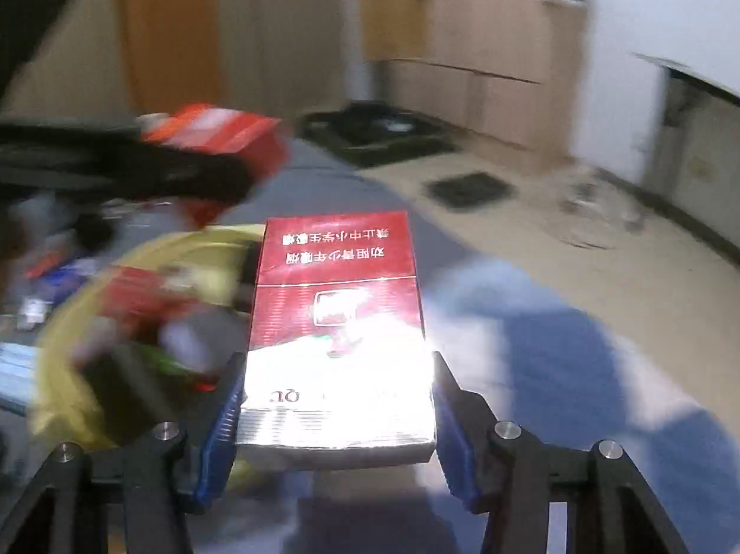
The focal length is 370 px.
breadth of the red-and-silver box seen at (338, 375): 54 mm
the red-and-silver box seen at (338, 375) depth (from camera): 103 mm
